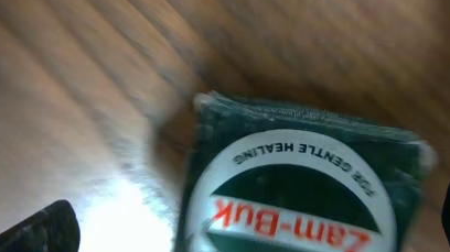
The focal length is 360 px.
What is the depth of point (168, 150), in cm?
12.3
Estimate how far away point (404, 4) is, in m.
0.115
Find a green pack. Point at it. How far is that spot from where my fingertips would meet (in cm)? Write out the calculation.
Where the fingertips would meet: at (249, 225), depth ≈ 9.5 cm
Green pack: at (306, 176), depth ≈ 9.7 cm
Forward = object depth - fingertip depth = 9.7 - 9.5 = 0.2 cm
Right of the fingertips ≈ 1.5 cm
Down from the fingertips ≈ -1.3 cm
Straight-line distance = √(forward² + right² + down²) = √(0.2² + 1.5² + (-1.3)²) = 2.0 cm
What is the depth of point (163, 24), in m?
0.122
